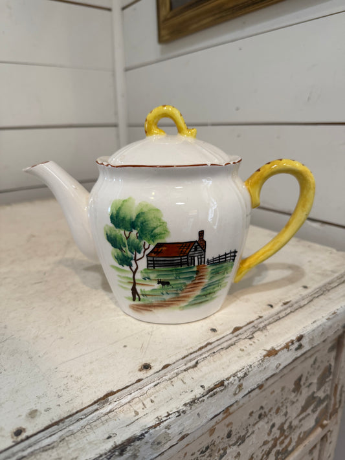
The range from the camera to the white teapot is 32.4 cm.
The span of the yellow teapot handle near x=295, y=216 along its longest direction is 10.9 cm.
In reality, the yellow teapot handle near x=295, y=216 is 5.7 cm wide.
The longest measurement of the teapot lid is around 10.8 cm.
